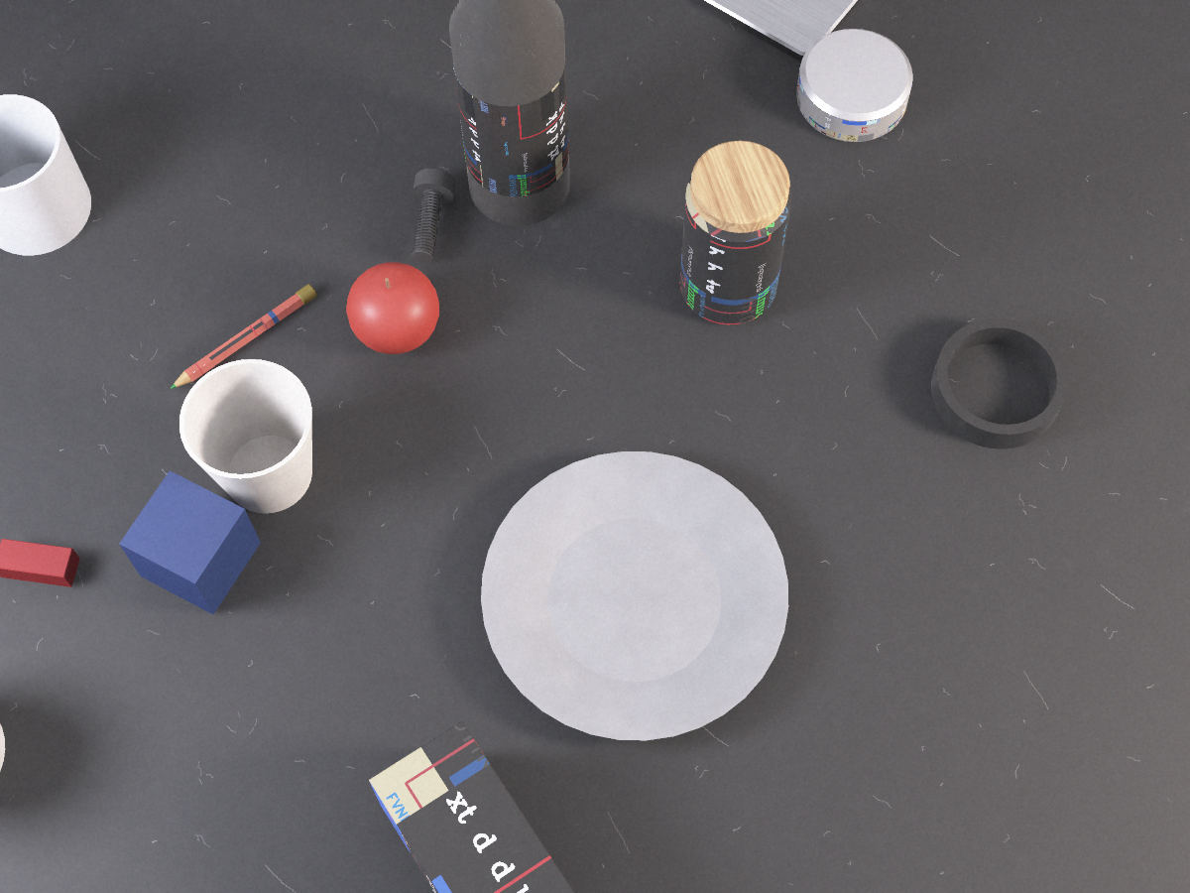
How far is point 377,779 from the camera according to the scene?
1091 millimetres

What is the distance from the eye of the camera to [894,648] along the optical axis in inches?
47.31

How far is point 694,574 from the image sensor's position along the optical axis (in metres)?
1.22

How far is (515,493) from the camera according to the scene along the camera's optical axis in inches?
49.26

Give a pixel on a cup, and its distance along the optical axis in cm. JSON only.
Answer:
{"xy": [251, 433], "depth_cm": 126.0}

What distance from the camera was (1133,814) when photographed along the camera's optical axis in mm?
1154

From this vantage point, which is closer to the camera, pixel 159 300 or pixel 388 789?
pixel 388 789

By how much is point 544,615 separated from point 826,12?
539mm

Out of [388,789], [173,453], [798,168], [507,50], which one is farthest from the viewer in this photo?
[798,168]

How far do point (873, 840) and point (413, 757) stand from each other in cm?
29.8

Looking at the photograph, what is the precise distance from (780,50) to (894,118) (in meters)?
0.11

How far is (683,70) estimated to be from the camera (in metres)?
1.40

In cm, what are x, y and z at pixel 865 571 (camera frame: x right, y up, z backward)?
(18.3, -8.4, -122.5)

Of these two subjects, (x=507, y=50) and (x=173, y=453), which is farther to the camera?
(x=173, y=453)

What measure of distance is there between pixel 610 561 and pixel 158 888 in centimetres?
36.0

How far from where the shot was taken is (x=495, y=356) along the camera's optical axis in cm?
129.7

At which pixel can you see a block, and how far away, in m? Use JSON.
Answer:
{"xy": [38, 563], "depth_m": 1.211}

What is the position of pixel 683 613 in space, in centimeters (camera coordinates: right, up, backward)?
(5.9, -11.2, -120.9)

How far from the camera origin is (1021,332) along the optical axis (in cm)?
127.5
